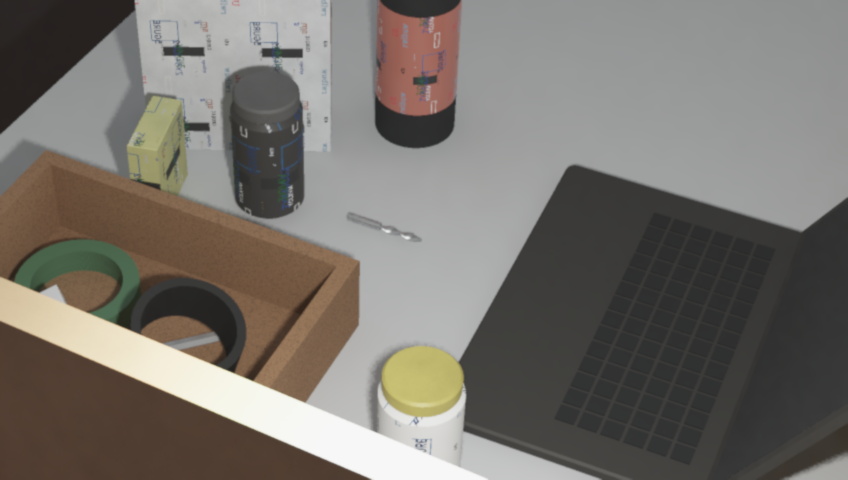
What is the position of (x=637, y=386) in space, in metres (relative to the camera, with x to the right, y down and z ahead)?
(0.172, 0.118, 1.365)

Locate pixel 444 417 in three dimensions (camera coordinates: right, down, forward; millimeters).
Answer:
(15, 126, 1204)

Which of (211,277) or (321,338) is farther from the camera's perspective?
(211,277)

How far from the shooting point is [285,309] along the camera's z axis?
142.7 cm

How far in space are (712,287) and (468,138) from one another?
288 mm

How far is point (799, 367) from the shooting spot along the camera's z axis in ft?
4.227

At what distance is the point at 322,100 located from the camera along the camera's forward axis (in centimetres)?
153.6

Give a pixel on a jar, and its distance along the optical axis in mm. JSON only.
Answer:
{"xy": [267, 144], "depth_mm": 1443}

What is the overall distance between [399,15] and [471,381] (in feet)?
1.112

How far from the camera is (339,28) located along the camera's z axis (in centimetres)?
171.7

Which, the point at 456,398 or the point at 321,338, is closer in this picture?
the point at 456,398

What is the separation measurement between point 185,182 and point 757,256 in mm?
515

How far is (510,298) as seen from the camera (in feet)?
4.701

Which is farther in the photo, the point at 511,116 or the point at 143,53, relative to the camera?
the point at 511,116

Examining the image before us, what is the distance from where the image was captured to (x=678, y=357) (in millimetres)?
1389

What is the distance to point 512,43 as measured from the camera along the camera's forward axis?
170.9 centimetres

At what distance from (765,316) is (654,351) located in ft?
0.353

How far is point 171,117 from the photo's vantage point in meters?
1.470
